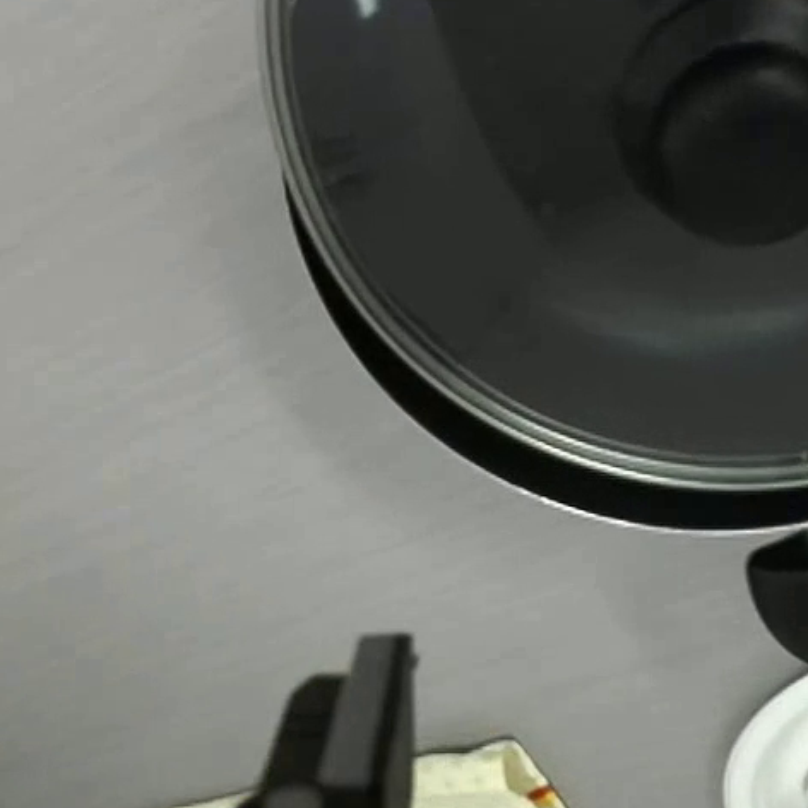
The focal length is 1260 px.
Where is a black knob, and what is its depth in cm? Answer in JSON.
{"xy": [754, 148], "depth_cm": 28.1}
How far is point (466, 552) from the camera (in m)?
0.590
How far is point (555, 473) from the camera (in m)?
0.460
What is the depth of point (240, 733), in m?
0.700
